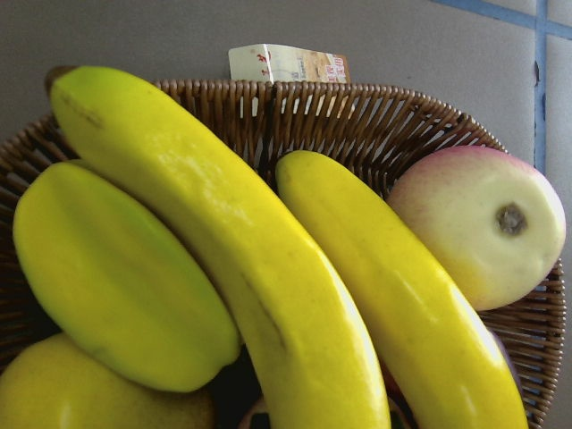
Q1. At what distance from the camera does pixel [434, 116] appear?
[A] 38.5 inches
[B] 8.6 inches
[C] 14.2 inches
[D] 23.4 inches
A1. B

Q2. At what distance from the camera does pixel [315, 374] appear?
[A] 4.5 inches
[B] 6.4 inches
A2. A

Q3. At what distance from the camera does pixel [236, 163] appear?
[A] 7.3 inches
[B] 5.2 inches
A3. B

